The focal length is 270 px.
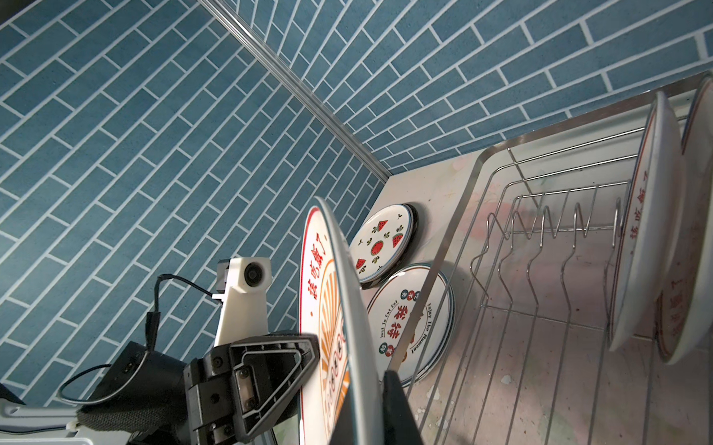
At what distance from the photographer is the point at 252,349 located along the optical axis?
0.198 m

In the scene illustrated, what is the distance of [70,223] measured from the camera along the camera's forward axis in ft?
1.974

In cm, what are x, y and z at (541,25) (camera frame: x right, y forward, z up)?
(27.2, 38.9, 27.0)

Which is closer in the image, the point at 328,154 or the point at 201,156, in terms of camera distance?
the point at 201,156

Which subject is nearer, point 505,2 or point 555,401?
point 555,401

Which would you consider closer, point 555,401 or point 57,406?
point 555,401

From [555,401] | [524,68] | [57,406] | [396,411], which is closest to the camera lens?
[396,411]

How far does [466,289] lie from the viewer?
41.1 centimetres

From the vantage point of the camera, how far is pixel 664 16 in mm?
312

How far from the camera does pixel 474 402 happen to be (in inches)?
12.08

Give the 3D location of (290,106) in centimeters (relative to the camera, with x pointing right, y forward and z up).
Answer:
(-19.4, 82.7, 32.3)

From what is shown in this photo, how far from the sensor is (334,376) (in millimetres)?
142

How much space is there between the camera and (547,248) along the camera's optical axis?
0.346 meters

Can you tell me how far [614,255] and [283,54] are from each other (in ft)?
2.715

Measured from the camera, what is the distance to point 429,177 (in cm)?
70.0

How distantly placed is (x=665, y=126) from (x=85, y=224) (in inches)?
34.96

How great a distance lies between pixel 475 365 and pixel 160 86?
33.71 inches

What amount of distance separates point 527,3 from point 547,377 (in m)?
0.459

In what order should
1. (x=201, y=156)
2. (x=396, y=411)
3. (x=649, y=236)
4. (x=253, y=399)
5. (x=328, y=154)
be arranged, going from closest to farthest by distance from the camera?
(x=396, y=411), (x=649, y=236), (x=253, y=399), (x=201, y=156), (x=328, y=154)

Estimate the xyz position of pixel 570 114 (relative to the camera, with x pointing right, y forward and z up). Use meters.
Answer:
(0.378, 0.459, 0.178)

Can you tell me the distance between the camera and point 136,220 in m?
0.651

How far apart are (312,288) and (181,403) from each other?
0.170 metres

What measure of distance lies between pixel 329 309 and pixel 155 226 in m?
0.692
